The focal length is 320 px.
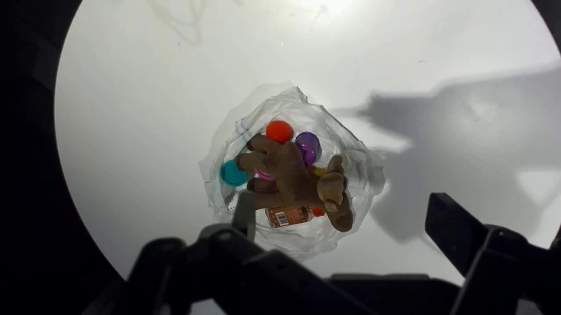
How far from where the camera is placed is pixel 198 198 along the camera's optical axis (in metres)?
0.697

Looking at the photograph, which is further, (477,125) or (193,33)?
(193,33)

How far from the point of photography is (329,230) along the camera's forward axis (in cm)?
62.6

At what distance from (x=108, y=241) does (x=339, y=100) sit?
679mm

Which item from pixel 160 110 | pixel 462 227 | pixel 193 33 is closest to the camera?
pixel 462 227

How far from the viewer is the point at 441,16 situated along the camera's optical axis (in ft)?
1.541

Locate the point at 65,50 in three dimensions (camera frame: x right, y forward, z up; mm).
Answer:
(-427, 634, 216)

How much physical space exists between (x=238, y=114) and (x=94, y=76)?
30.7 cm

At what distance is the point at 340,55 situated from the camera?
0.521 metres

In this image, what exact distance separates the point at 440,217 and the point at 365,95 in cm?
41.8

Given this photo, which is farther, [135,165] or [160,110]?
[135,165]

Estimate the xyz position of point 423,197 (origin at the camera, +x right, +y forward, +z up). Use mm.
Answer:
(257, 583, -68)

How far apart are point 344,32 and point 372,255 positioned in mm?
433

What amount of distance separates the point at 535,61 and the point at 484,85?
7.0 cm

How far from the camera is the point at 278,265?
9.2cm

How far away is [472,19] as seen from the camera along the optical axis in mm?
462

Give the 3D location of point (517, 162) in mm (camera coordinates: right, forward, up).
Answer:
(384, 525, -5)

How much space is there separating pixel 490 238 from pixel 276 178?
430 mm

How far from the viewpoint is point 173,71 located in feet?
1.952

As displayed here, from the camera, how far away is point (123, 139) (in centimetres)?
68.3

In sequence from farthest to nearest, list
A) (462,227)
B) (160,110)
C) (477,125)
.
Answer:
1. (160,110)
2. (477,125)
3. (462,227)

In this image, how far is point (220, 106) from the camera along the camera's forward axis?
601 millimetres

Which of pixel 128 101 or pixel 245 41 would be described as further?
pixel 128 101
